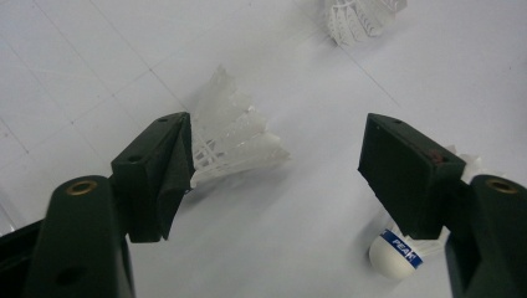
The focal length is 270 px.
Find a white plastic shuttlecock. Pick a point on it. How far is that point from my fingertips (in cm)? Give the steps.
Where the fingertips would meet: at (275, 137), depth ≈ 10.8 cm
White plastic shuttlecock: at (235, 145), depth ≈ 13.4 cm
Ahead = object depth − fingertip depth = 13.4 − 10.8 = 2.6 cm
Right of the fingertips ≈ -1.9 cm
Down from the fingertips ≈ 0.3 cm
Total distance = √(ahead² + right² + down²) = √(2.6² + (-1.9)² + 0.3²) = 3.2 cm
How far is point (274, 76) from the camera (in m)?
0.195
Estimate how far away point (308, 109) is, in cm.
19.2
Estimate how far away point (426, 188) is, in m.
0.076
